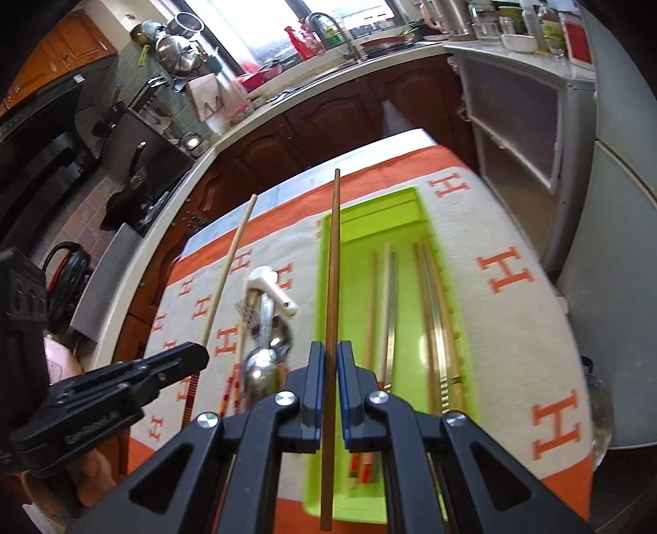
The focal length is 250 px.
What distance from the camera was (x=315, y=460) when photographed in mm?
147

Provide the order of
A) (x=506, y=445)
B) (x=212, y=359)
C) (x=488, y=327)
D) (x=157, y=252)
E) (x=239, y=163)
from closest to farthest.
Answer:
(x=506, y=445) < (x=488, y=327) < (x=212, y=359) < (x=157, y=252) < (x=239, y=163)

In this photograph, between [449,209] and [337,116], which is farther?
[337,116]

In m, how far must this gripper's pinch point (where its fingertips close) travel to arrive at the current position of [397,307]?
0.124

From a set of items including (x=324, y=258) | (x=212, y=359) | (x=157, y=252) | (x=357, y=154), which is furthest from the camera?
(x=157, y=252)

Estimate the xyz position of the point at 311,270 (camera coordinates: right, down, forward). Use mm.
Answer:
(-23, -16, 321)

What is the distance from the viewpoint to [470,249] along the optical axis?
0.752 ft

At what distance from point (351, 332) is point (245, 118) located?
1336 mm

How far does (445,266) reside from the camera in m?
0.184

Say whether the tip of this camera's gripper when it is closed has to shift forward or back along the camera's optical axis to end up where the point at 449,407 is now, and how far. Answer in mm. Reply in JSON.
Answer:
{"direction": "forward", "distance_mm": 30}

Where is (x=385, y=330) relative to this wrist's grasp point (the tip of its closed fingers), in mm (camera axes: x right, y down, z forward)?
(50, 7, 93)

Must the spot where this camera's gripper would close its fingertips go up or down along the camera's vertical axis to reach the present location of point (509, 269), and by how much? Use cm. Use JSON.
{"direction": "up", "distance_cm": 5.0}

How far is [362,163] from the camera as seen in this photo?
422 millimetres

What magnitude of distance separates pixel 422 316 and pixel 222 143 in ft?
3.657

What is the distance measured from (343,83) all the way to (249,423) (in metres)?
1.053

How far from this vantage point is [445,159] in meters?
0.324

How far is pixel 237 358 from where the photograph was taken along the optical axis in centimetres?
29.0

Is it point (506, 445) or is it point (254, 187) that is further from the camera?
point (254, 187)

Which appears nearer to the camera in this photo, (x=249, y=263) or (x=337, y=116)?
(x=249, y=263)

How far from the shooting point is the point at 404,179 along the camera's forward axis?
0.339 m

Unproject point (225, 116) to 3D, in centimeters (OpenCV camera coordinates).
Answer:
(-58.0, -92.8, 109.0)

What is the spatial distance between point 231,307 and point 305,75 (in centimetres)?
142.0

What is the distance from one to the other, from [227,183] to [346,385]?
44.64 inches

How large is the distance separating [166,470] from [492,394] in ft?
0.675

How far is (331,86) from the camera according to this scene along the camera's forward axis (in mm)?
746

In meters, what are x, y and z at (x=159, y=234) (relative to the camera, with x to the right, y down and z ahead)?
(-0.510, -0.145, 0.619)

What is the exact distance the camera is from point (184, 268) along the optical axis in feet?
1.765
